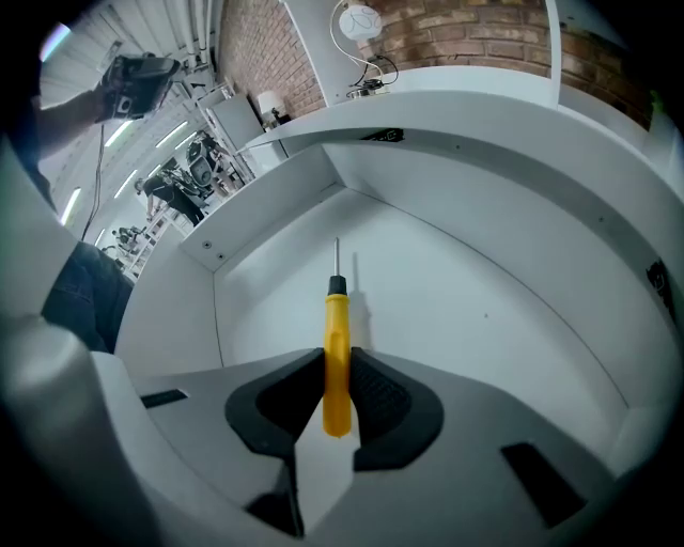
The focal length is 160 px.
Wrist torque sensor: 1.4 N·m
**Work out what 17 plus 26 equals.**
17 plus 26 equals 43.

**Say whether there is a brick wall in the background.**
Yes, there is a brick wall in the background.

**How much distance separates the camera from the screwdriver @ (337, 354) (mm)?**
Roughly 104 millimetres.

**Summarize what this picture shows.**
A gripper with black fingers holds a yellow-handled screwdriver over a white drawer or tray, with a brick wall and a workspace with people in the background.

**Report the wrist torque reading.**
1.4 N·m

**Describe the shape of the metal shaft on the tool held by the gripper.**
Thin, straight rod

